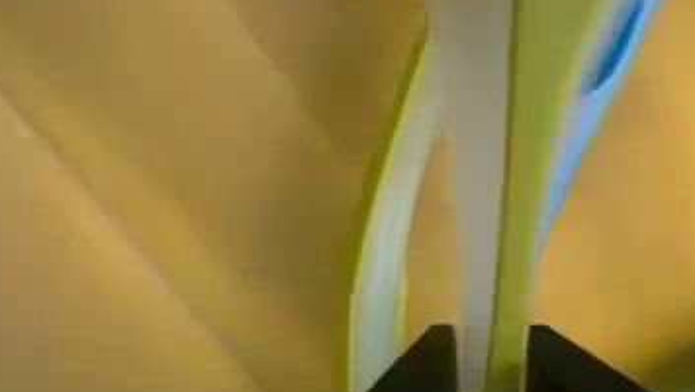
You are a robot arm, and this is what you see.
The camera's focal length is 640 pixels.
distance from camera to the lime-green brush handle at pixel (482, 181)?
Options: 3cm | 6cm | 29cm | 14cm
14cm
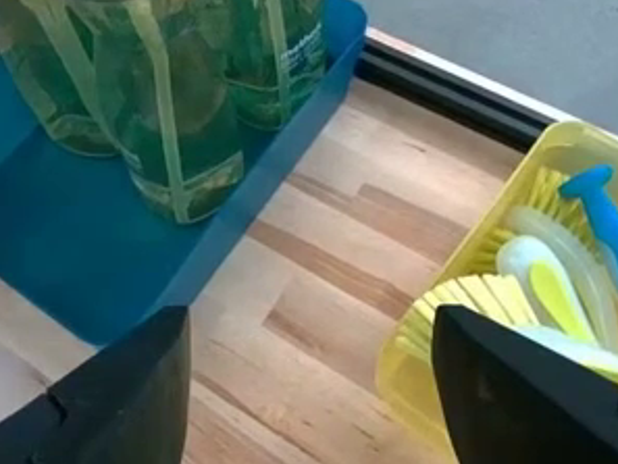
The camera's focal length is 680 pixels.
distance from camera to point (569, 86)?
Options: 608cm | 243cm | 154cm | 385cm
154cm
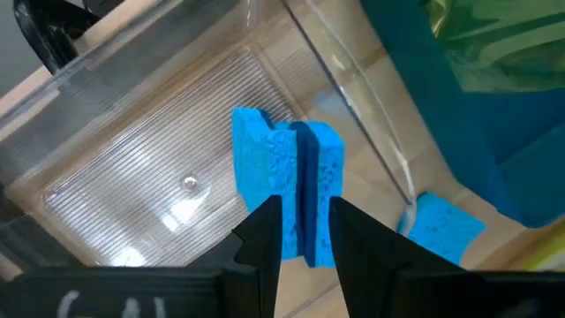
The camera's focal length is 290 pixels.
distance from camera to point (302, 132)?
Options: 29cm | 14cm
14cm
